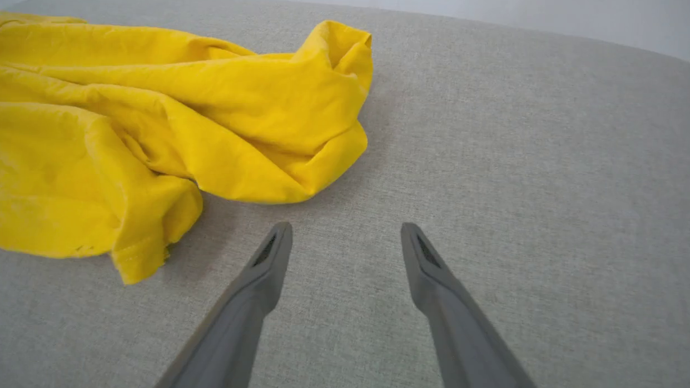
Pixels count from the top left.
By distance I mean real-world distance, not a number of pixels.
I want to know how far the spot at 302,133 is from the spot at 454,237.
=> It's about 4.4 in.
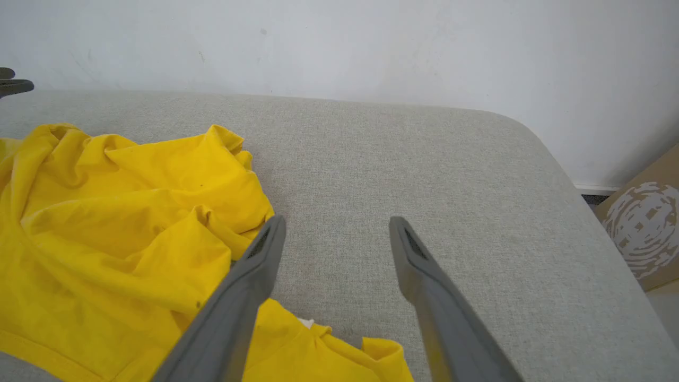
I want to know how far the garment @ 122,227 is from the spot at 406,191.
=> It's about 9.6 in.
